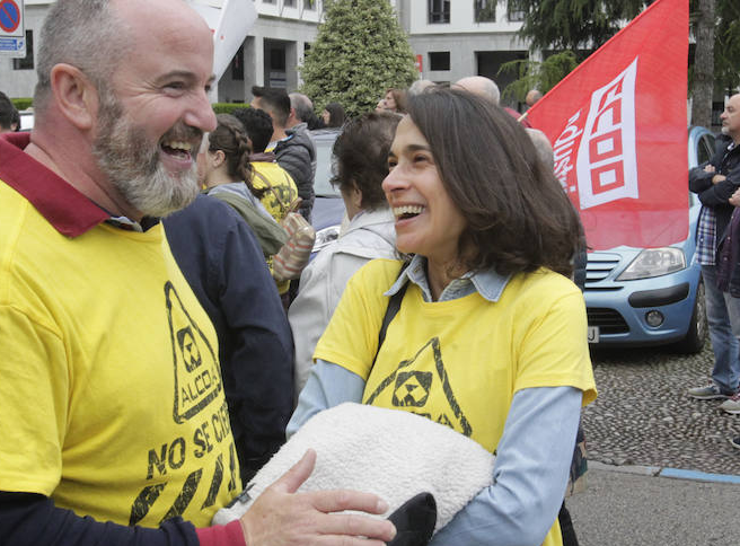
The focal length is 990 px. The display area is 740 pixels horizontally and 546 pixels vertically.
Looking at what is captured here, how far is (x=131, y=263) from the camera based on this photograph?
5.60 ft

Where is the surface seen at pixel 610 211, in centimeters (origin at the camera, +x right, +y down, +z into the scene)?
(126, -32, 526)

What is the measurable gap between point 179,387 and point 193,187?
0.37m

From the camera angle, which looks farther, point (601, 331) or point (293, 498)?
point (601, 331)

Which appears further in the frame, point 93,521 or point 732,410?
point 732,410

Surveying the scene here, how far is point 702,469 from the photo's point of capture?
230 inches

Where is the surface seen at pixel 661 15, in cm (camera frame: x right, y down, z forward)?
(148, -131, 513)

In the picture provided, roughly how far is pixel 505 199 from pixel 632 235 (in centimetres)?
321

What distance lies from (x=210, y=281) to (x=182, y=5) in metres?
1.36

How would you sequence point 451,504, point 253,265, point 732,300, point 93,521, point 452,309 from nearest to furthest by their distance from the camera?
point 93,521 → point 451,504 → point 452,309 → point 253,265 → point 732,300

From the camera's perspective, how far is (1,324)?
1.41m

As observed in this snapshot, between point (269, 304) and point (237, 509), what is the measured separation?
1361 millimetres

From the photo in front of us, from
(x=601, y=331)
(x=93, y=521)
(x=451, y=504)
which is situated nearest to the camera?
(x=93, y=521)

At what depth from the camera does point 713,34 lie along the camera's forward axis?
16077 mm

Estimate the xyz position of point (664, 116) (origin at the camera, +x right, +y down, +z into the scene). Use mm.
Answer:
(1492, -791, 5116)

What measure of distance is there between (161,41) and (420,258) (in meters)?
0.86

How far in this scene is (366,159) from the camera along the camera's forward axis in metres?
3.65

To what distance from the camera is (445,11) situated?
5509 cm

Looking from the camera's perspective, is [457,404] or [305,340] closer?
[457,404]

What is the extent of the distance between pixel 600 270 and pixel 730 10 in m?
10.2

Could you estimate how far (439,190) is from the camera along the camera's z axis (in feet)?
7.19

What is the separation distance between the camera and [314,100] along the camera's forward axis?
35.2 metres

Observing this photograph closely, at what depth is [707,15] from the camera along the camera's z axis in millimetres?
15662
